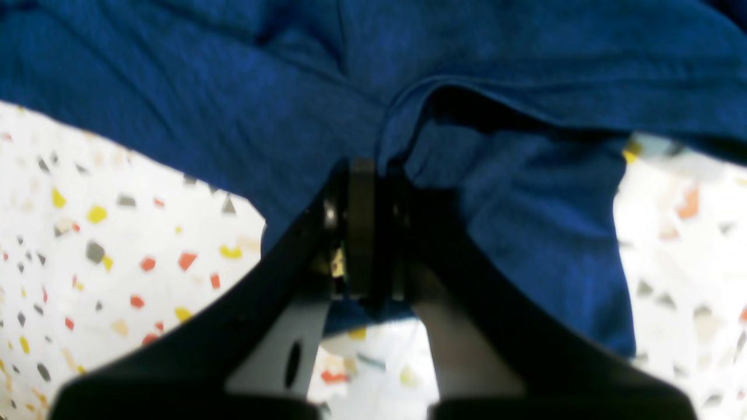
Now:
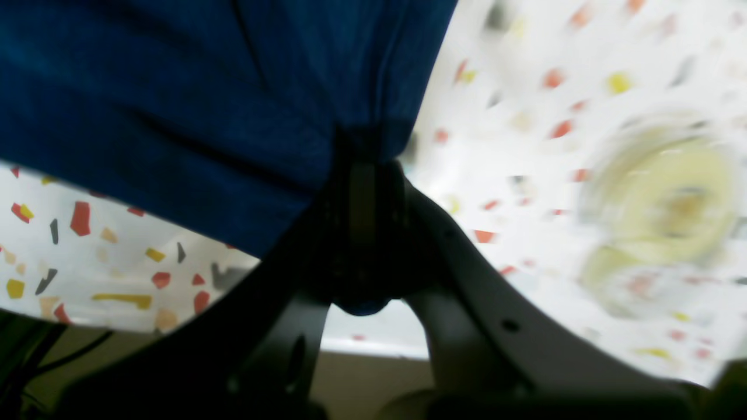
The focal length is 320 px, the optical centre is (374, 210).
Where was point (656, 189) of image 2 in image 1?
out of view
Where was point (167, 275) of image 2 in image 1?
out of view
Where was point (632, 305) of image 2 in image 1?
out of view
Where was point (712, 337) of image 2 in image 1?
out of view
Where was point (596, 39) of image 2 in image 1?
out of view
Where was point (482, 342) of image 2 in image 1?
on the gripper
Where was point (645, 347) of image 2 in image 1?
out of view
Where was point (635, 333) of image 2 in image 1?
out of view
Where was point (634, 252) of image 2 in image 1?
out of view
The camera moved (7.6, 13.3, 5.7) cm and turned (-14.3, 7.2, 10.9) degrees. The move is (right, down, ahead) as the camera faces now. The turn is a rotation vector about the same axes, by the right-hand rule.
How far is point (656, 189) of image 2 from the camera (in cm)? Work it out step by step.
Match in image 1: out of view, so can't triangulate
Depth ≈ 14.1 cm
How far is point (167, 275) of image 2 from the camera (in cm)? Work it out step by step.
Match in image 1: out of view, so can't triangulate
Depth ≈ 17.6 cm
